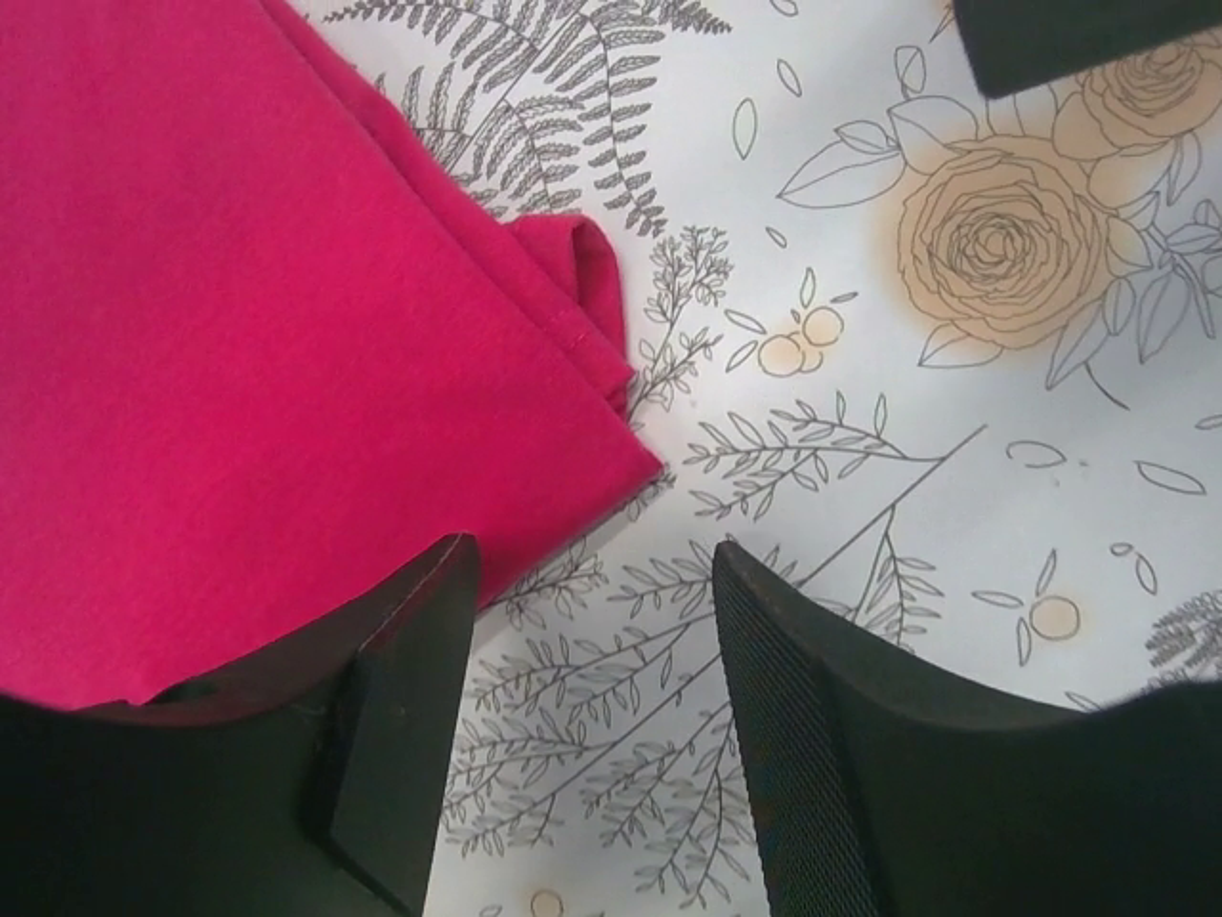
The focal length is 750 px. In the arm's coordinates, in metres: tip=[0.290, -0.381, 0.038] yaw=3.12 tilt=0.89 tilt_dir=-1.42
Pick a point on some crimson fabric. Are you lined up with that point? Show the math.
Crimson fabric: at (291, 367)
Spot straight below the gripper: (609, 544)
Offset right in the picture: about -0.064 m
Offset up in the picture: about 0.038 m
Picture right, in the arm's axes = (cos(yaw), sin(yaw)) = (cos(3.12), sin(3.12)) = (-1.000, 0.022)
Picture up, in the arm's axes = (-sin(yaw), cos(yaw)) = (-0.022, -1.000)
Move = offset right * picture right + offset up * picture up = -0.064 * (-1.000, 0.022) + 0.038 * (-0.022, -1.000) = (0.063, -0.039) m
New position = tip + move = (0.290, -0.381) + (0.063, -0.039) = (0.353, -0.420) m
Length of the move = sqrt(0.063^2 + (-0.039)^2) = 0.074 m
Lined up (within 0.02 m)? 0.074 >= 0.02, so no
